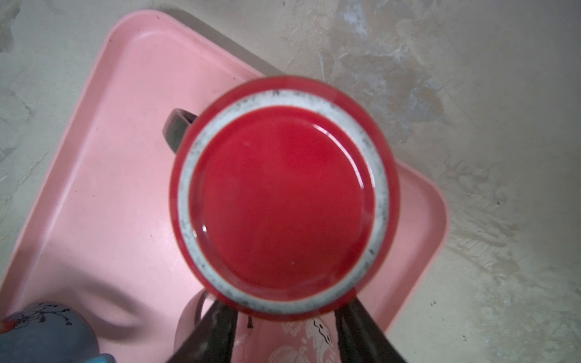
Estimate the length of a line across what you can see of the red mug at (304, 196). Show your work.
Real size ≈ 7.2 cm
Opposite edges: (170, 208), (399, 188)
Size in pixels = √((399 - 170)² + (208 - 188)²) = 230 px
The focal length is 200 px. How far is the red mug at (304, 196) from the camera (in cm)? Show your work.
Depth = focal length · real size / size in pixels = 200 · 7.2 / 230 = 6.3 cm
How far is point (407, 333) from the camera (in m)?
0.164
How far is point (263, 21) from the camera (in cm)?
14.8
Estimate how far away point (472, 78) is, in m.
0.147
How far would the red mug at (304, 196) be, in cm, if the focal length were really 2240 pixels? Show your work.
Depth = focal length · real size / size in pixels = 2240 · 7.2 / 230 = 70.1 cm
